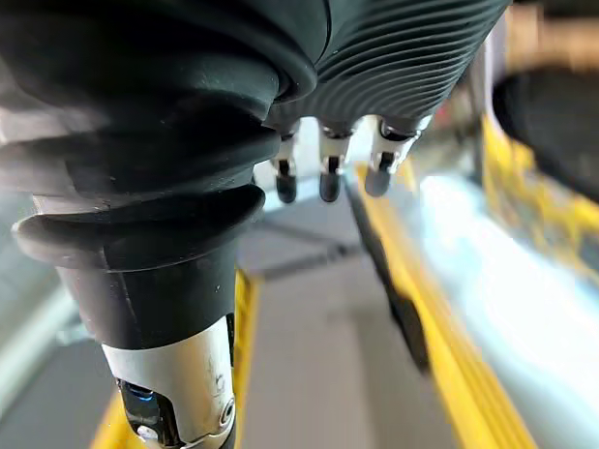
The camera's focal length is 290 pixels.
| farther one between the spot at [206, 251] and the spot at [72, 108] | the spot at [206, 251] |
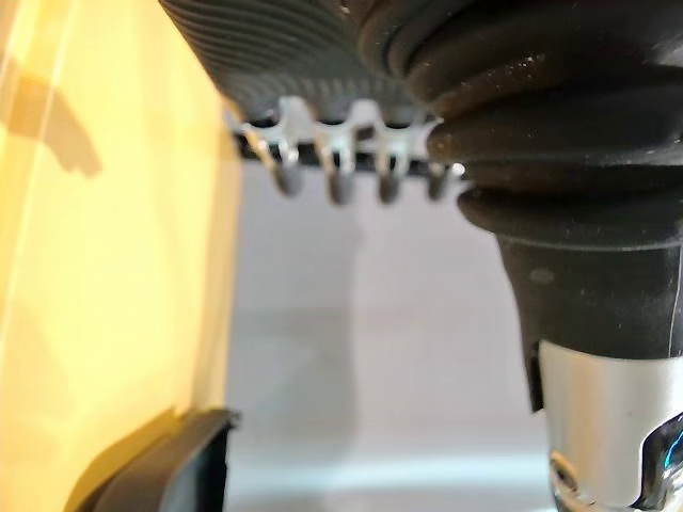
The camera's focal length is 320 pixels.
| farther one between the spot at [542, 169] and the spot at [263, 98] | the spot at [263, 98] |
